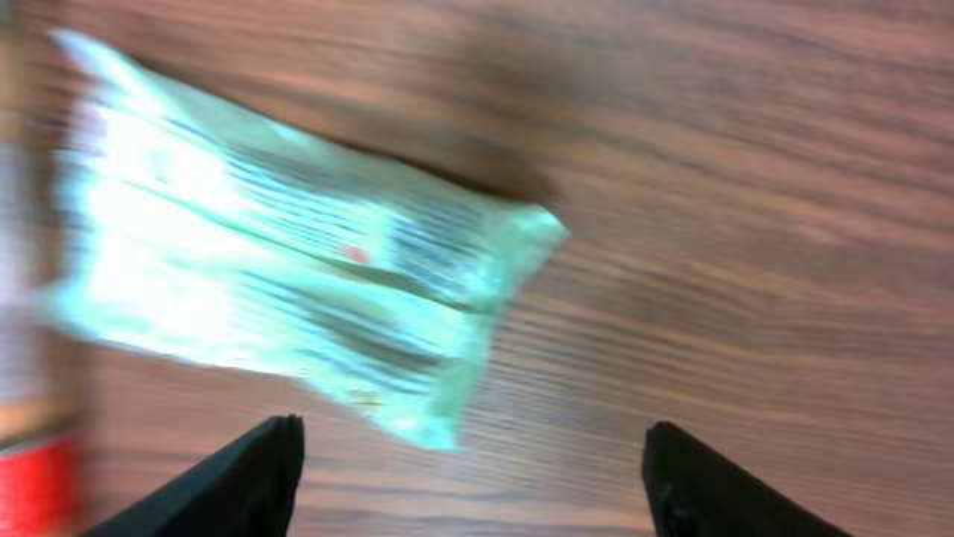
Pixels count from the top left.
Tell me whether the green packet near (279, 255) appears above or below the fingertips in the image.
The green packet near (279, 255) appears above the fingertips in the image.

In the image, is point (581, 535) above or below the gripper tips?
Point (581, 535) appears below the gripper tips in the image.

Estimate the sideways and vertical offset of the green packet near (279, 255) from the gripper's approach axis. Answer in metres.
Shift 0.048 metres to the left and 0.023 metres up.

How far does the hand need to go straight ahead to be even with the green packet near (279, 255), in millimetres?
39 millimetres.

